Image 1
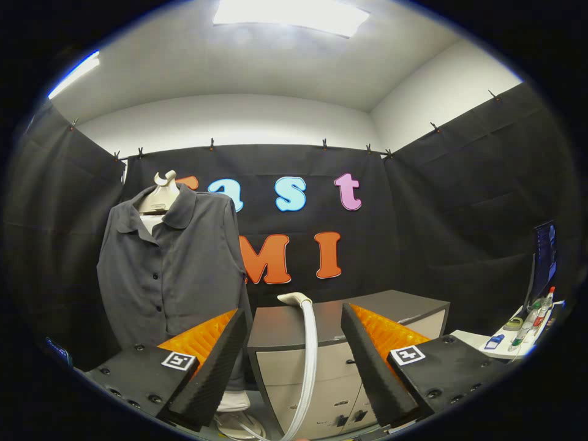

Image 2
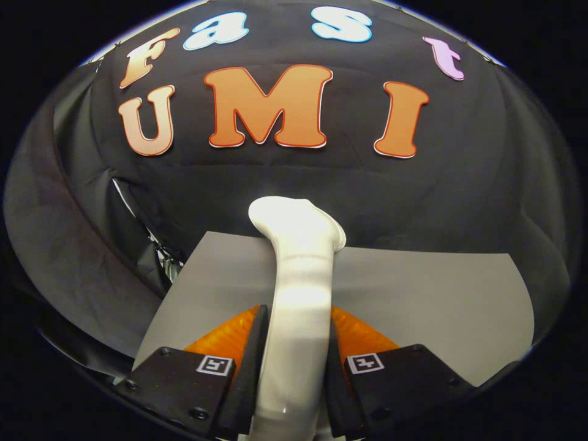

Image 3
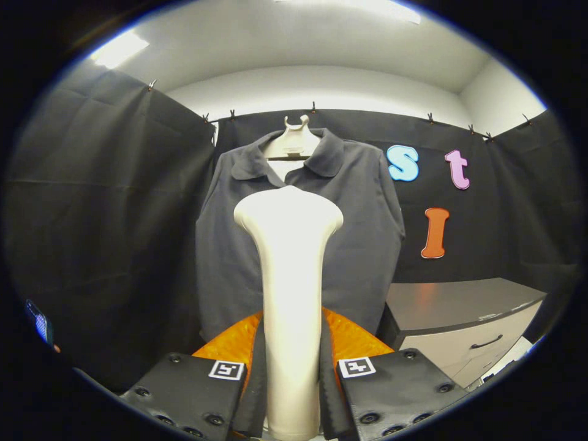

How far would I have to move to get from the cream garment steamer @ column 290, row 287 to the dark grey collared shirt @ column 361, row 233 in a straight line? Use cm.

29.4 centimetres

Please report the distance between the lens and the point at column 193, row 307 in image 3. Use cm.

104.0 centimetres

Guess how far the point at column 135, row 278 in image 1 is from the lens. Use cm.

38.1 centimetres

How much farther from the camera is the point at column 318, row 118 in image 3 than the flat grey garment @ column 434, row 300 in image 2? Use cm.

98.1 centimetres

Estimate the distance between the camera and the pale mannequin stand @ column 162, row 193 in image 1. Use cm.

49.5 centimetres

